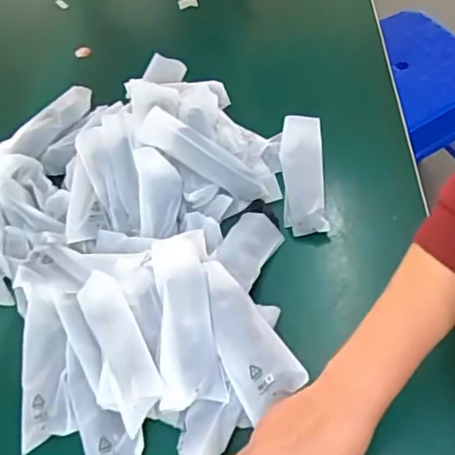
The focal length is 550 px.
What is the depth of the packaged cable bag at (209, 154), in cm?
62.0
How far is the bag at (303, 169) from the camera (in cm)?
64.4
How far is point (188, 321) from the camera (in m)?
0.49
